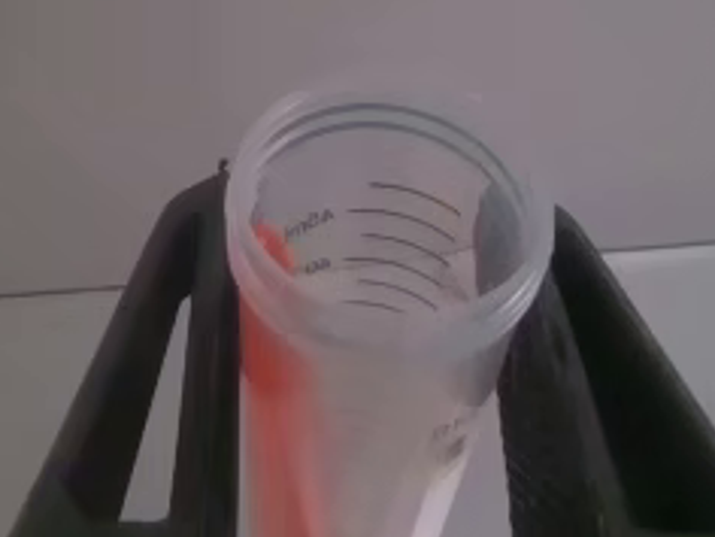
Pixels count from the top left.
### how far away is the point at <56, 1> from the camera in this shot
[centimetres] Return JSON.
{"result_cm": 112.0}

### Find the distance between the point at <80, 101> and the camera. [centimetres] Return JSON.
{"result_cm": 113.3}

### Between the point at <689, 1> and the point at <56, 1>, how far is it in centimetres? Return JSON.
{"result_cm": 72.5}

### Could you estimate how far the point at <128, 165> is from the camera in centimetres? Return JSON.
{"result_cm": 114.3}

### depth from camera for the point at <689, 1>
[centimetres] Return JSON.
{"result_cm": 113.8}

